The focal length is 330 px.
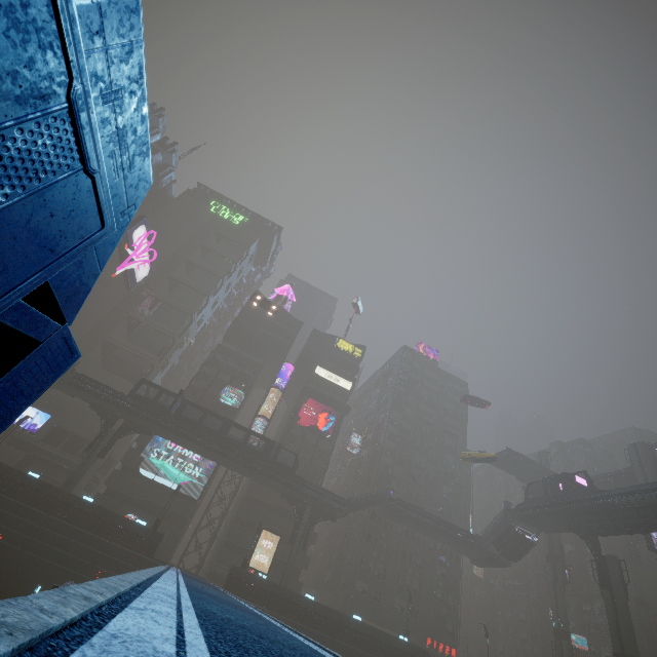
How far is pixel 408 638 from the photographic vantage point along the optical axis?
3706 cm

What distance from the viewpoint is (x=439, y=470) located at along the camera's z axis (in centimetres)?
5950

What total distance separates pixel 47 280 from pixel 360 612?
5811 centimetres

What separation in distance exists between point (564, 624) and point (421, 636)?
64.4ft

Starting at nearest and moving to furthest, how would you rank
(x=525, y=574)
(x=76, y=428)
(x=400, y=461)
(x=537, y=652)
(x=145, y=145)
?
(x=145, y=145) → (x=76, y=428) → (x=400, y=461) → (x=537, y=652) → (x=525, y=574)

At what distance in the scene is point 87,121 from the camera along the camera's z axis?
1.41 meters

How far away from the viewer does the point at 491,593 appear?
78.2m

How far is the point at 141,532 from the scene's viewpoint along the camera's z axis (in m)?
32.9

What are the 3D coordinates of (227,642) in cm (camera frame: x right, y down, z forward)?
(-95, 293, 307)

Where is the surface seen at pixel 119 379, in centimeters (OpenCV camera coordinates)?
(-3400, 827, 5347)

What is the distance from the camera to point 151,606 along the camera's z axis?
328 centimetres

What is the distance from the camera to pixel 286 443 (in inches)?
2130

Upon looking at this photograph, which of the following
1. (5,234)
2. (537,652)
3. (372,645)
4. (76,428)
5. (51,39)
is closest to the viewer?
(51,39)

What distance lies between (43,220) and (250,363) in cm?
5971

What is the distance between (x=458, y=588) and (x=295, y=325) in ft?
168

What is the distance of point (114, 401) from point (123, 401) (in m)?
1.00

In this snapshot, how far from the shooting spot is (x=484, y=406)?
173 feet

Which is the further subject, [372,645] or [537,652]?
[537,652]

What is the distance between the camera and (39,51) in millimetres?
1116

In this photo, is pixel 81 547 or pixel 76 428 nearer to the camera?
pixel 81 547

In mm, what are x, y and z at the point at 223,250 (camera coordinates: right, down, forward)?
(-24504, -18049, 76500)

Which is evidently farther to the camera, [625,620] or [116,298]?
[116,298]

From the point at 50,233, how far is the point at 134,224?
6342 centimetres
